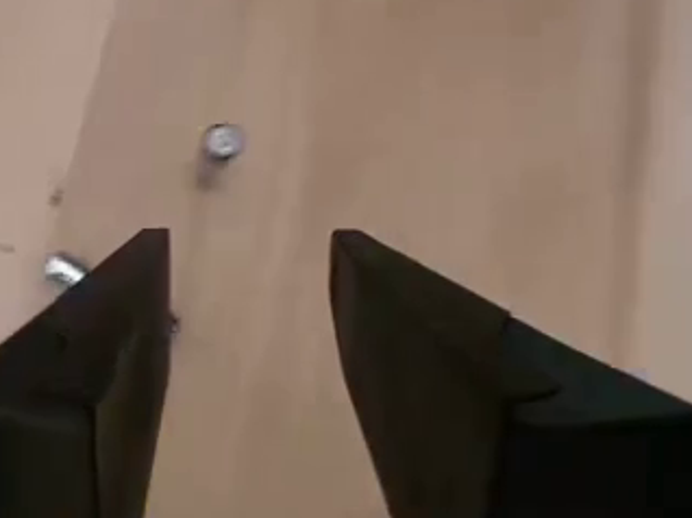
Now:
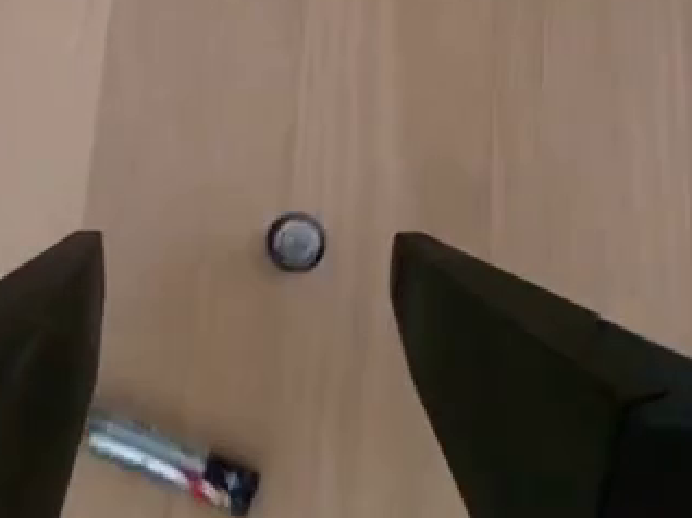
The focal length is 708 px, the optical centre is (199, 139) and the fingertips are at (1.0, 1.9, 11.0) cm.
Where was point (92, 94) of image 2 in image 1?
[96, 50]
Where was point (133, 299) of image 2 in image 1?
[102, 183]
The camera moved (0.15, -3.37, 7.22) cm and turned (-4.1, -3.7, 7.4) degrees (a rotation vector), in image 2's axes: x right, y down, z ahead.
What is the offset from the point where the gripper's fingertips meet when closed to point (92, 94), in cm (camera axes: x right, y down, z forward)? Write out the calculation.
In image 1: (96, 50)
Lens distortion: small
With the camera's turn undone = (96, 50) rotated by (4.1, 3.7, -7.4) degrees = (127, 10)
Parallax in y = 10 − 94 = -84 px
Pixels from centre = 10 − 139 = -129 px
Depth = (focal length × move down − pixels from centre × move ahead) / parallax = (708 × (-3.37) − (-129) × 7.22) / (-84) = (-2385.96 − (-931.38)) / (-84) = -1454.58 / (-84) = 17.3 cm
Right of the camera = (x − centre x) × depth / focal length = (92 − 199) × 17.3 / 708 = -2.6 cm
Down from the camera = (y − centre y) × depth / focal length = (94 − 139) × 17.3 / 708 = -1.1 cm
Offset = (right, down, depth) − fingertips = (-2.6, -1.1, 17.3) − (1.0, 1.9, 11.0) = (-3.6, -3.0, 6.3) cm
Would closing now pinch that exact spot? no
